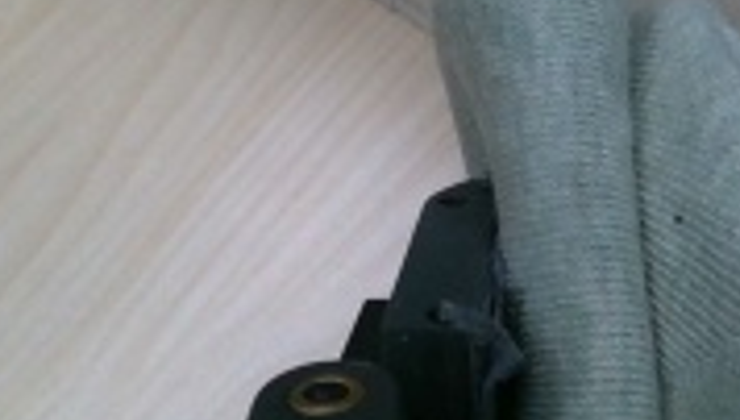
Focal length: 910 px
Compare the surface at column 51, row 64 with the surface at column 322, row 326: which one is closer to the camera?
surface at column 322, row 326
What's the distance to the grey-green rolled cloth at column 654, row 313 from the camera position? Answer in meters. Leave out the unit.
0.081
